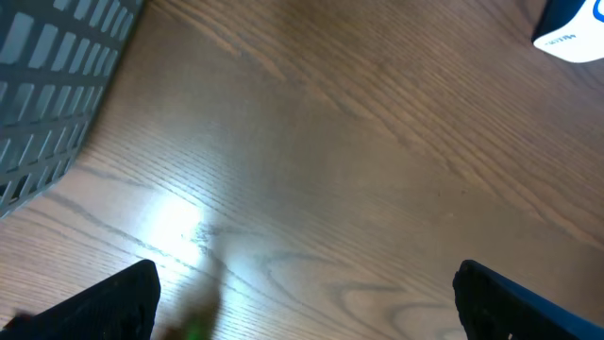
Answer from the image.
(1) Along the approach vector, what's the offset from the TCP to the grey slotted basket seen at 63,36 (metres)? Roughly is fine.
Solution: 0.14 metres
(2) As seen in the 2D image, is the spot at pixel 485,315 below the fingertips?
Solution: yes
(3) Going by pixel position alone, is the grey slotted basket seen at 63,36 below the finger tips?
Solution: no
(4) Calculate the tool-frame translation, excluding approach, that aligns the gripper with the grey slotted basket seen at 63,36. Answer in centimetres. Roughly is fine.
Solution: 15 centimetres to the left, 6 centimetres up
